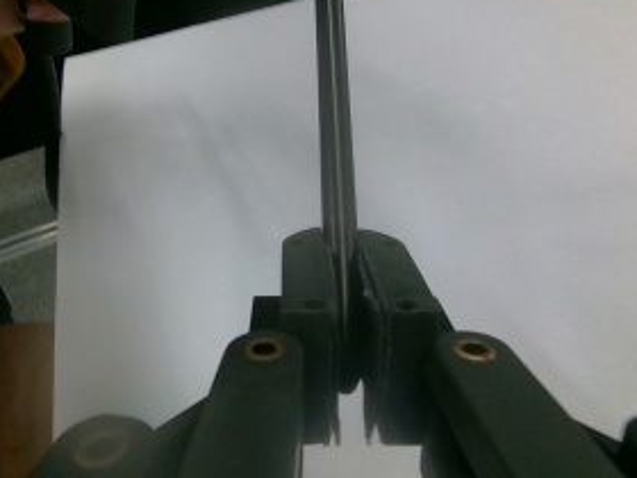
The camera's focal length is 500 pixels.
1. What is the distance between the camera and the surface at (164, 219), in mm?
283 mm
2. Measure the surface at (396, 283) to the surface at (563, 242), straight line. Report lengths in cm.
18.8 cm
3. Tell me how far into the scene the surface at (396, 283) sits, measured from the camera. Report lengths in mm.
84 mm
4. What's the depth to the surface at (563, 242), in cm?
24.1 cm
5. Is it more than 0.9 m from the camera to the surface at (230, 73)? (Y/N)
N
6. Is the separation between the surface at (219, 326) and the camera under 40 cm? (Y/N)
Y
